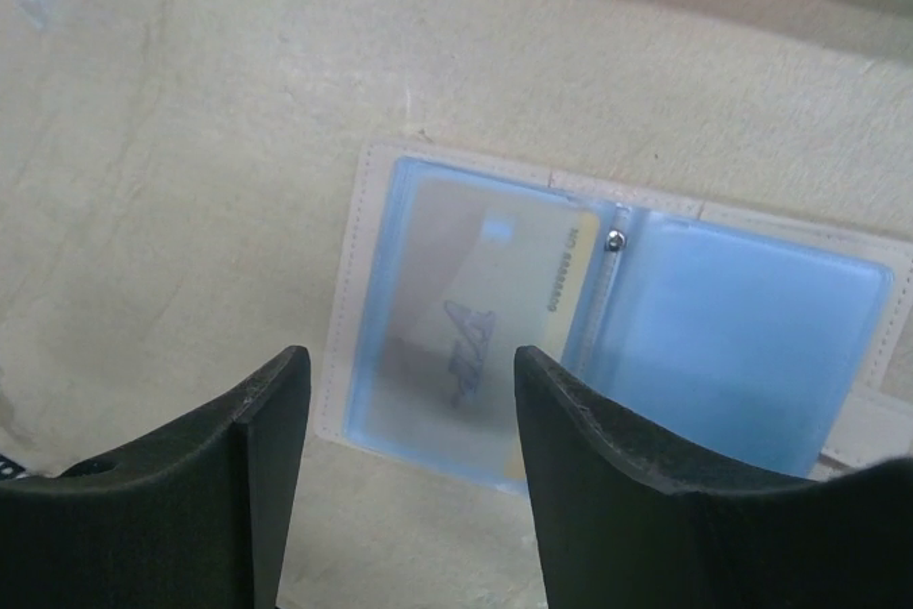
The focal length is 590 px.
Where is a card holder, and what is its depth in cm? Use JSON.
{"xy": [707, 316], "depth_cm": 15.8}
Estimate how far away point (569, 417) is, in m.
0.096
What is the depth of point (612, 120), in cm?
16.8
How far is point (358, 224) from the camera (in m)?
0.190
